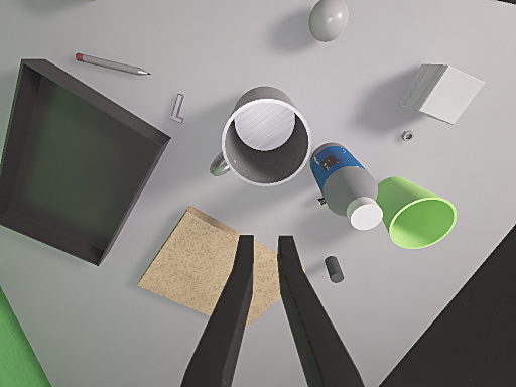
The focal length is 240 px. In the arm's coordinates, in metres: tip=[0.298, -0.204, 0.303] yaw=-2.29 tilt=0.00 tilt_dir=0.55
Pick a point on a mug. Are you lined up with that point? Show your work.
Mug: at (264, 139)
Where the gripper would land: (262, 147)
Gap right in the picture ≈ 0.003 m
Gap up in the picture ≈ 0.010 m
Picture right, in the arm's axes = (cos(yaw), sin(yaw)) = (cos(-2.29), sin(-2.29)) = (-0.659, -0.752)
Picture up, in the arm's axes = (-sin(yaw), cos(yaw)) = (0.752, -0.659)
Move = gap right × picture right + gap up × picture up = 0.003 × (-0.659, -0.752) + 0.010 × (0.752, -0.659) = (0.006, -0.009) m
Target = tip + move = (0.298, -0.204) + (0.006, -0.009) = (0.304, -0.213) m
Distance to move = √(0.006² + (-0.009)²) = 0.011 m
Lined up (within 0.02 m)? 0.011 < 0.02, so yes
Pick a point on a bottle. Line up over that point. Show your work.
Bottle: at (346, 185)
Where the gripper would land: (262, 147)
Gap right in the picture ≈ 0.085 m
Gap up in the picture ≈ -0.005 m
Picture right, in the arm's axes = (cos(yaw), sin(yaw)) = (cos(-2.29), sin(-2.29)) = (-0.659, -0.752)
Picture up, in the arm's axes = (-sin(yaw), cos(yaw)) = (0.752, -0.659)
Move = gap right × picture right + gap up × picture up = 0.085 × (-0.659, -0.752) + (-0.005) × (0.752, -0.659) = (-0.060, -0.061) m
Target = tip + move = (0.298, -0.204) + (-0.060, -0.061) = (0.238, -0.265) m
Distance to move = √((-0.060)² + (-0.061)²) = 0.086 m
Already lined up (within 0.02 m)? 0.086 ≥ 0.02, so no
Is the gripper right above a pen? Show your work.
Pen: at (110, 65)
Where the gripper would land: (262, 147)
Gap right in the picture ≈ -0.183 m
Gap up in the picture ≈ 0.101 m
Picture right, in the arm's axes = (cos(yaw), sin(yaw)) = (cos(-2.29), sin(-2.29)) = (-0.659, -0.752)
Picture up, in the arm's axes = (-sin(yaw), cos(yaw)) = (0.752, -0.659)
Move = gap right × picture right + gap up × picture up = -0.183 × (-0.659, -0.752) + 0.101 × (0.752, -0.659) = (0.197, 0.071) m
Target = tip + move = (0.298, -0.204) + (0.197, 0.071) = (0.495, -0.133) m
Distance to move = √(0.197² + 0.071²) = 0.209 m
Lined up (within 0.02 m)? 0.209 ≥ 0.02, so no
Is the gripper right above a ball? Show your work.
Ball: at (328, 19)
Where the gripper would land: (262, 147)
Gap right in the picture ≈ 0.062 m
Gap up in the picture ≈ 0.143 m
Picture right, in the arm's axes = (cos(yaw), sin(yaw)) = (cos(-2.29), sin(-2.29)) = (-0.659, -0.752)
Picture up, in the arm's axes = (-sin(yaw), cos(yaw)) = (0.752, -0.659)
Move = gap right × picture right + gap up × picture up = 0.062 × (-0.659, -0.752) + 0.143 × (0.752, -0.659) = (0.067, -0.141) m
Target = tip + move = (0.298, -0.204) + (0.067, -0.141) = (0.365, -0.345) m
Distance to move = √(0.067² + (-0.141)²) = 0.156 m
Lined up (within 0.02 m)? 0.156 ≥ 0.02, so no
